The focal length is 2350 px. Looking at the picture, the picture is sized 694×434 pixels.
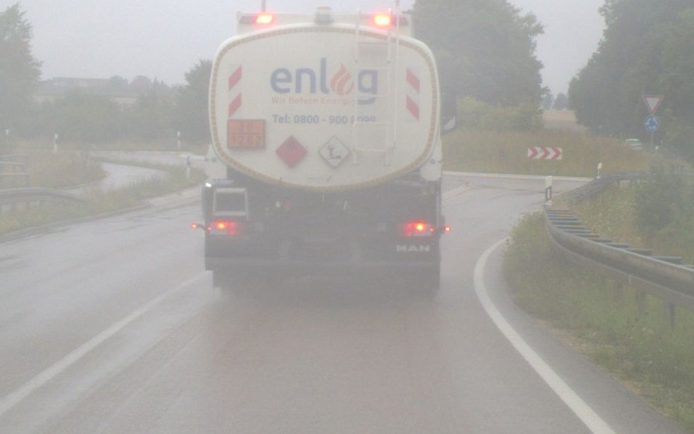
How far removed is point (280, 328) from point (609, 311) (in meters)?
3.43

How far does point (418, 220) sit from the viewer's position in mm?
23907

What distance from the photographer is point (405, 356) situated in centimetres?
2376

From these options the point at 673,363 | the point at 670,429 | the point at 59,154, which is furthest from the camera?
the point at 59,154

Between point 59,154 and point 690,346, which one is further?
point 59,154

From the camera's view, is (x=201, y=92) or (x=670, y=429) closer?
(x=670, y=429)

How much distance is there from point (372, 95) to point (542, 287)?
12.0ft

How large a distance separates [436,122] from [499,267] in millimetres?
1594

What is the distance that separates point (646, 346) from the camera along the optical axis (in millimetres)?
19852

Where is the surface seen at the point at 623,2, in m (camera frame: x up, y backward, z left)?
(2.16, -23.80, -2.80)

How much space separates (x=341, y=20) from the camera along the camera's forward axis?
942 inches

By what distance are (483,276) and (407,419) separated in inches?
64.8

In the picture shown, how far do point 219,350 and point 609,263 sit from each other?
4031mm

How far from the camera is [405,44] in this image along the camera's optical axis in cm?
2394

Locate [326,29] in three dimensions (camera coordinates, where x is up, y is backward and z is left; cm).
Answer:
(190, -2398, 21)

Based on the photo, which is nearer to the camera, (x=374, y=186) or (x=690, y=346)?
(x=690, y=346)

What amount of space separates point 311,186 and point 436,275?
1.57 metres

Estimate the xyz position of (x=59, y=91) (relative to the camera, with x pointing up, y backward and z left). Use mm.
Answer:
(1251, -23774, 2903)

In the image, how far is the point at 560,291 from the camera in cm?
2396

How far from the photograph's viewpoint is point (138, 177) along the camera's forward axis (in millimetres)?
23984

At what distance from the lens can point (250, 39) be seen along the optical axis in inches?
950

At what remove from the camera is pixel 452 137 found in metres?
24.1

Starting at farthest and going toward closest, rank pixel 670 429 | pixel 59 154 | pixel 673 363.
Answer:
pixel 59 154, pixel 673 363, pixel 670 429
